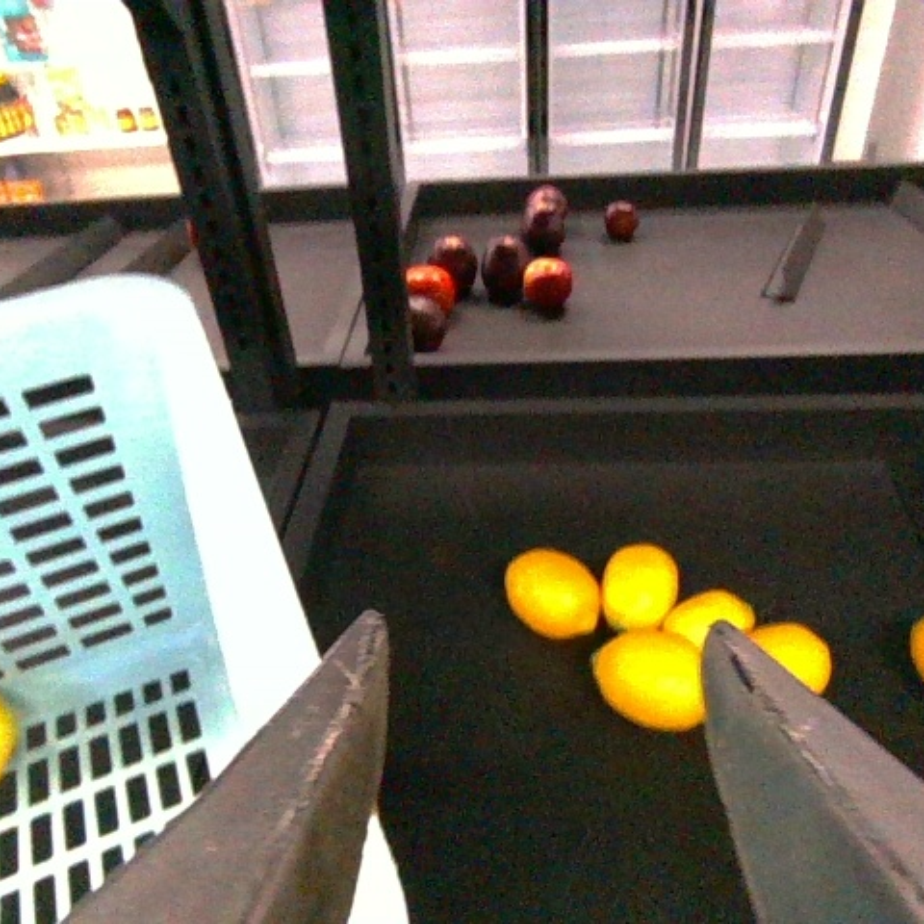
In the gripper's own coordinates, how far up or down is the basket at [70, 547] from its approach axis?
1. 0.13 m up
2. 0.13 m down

2

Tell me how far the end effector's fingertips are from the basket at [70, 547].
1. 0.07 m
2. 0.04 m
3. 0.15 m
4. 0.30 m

4

